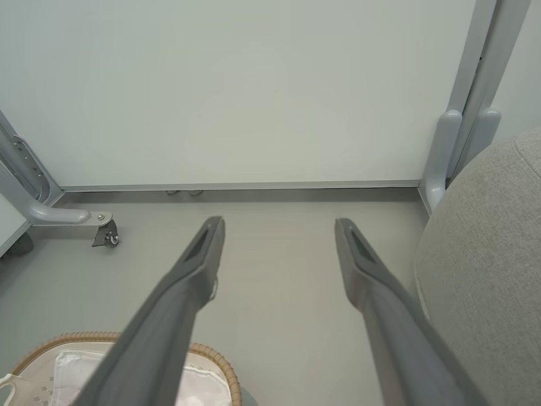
Q1. From this vantage point, how far off is the surface at <124, 277>? I need it in cm. Tell me briefly.
A1. Depth: 59.3 cm.

Q2. What depth would a depth sensor at the camera report for the grey seat at <540, 248>? I need it in cm. Tell me briefly.
A2. Roughly 19.4 cm.

Q3. Estimate the real-world distance between the surface at <368, 258> and the grey seat at <540, 248>. I need it in cm. Tell me briefly.
A3. My estimate is 19.4 cm.

Q4. how far behind the surface at <492, 276>, depth-wise, is the surface at <102, 14>? I need it in cm. Tell me briefly.
A4. 22.9 cm.

Q5. From where this photo was taken, how far away is the surface at <292, 269>? I need it in cm. Tell me briefly.
A5. Maybe 55.8 cm.

Q6. From where the camera is, is the surface at <368, 258> the more distant one compared to the surface at <30, 64>?
A6. no

Q7. So is the surface at <512, 54> further from the camera than 20 cm, would you say?
A7. yes

Q8. Let me check the distance from the surface at <292, 269> to the surface at <30, 64>. I need it in cm. Tell me briefly.
A8. Looks like 66.0 cm.

